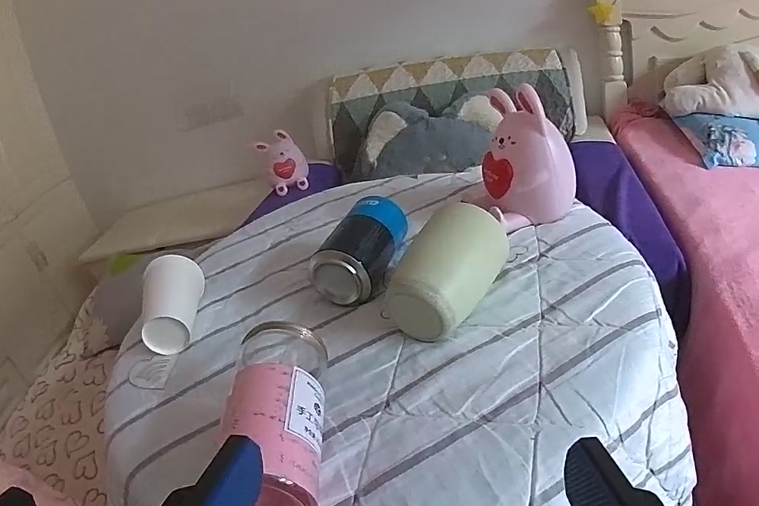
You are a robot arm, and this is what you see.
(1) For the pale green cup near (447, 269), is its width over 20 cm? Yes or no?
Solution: no
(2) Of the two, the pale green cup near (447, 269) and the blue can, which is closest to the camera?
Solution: pale green cup
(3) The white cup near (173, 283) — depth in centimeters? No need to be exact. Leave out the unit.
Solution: 44
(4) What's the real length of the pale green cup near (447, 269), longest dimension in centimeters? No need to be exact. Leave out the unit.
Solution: 12
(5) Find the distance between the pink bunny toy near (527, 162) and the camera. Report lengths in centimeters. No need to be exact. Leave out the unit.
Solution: 45
